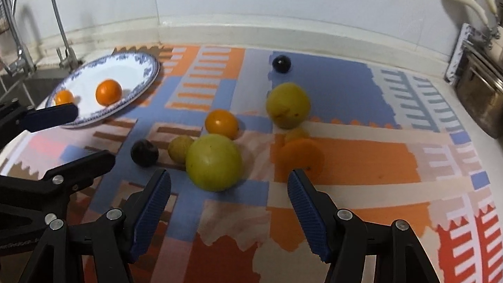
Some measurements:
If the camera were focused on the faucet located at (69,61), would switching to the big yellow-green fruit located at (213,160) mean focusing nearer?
Yes
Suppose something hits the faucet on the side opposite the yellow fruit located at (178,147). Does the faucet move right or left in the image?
Right
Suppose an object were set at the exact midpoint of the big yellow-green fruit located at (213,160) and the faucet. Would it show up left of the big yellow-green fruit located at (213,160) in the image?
Yes
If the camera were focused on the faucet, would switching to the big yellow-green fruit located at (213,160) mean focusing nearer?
Yes
